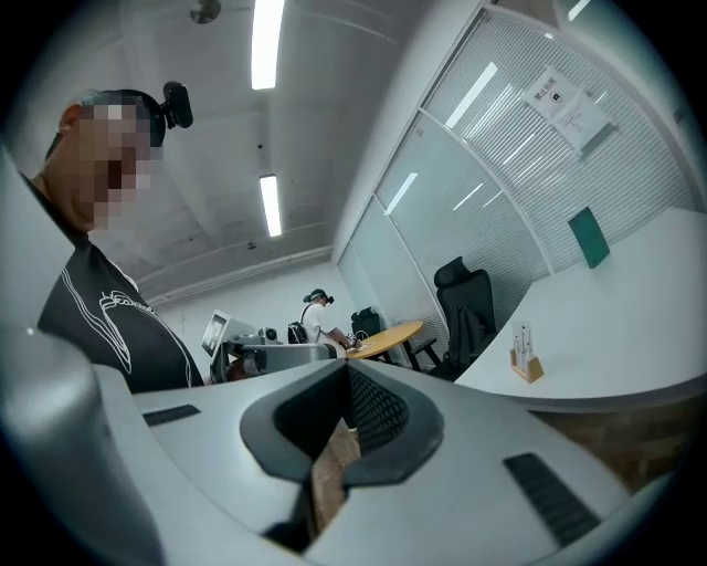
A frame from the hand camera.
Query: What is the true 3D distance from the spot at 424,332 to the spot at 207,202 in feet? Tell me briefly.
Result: Roughly 13.4 feet in a straight line.
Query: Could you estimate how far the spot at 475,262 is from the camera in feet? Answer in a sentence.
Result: It's about 3.8 feet away.
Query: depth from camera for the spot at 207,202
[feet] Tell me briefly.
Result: 7.5 feet or so.
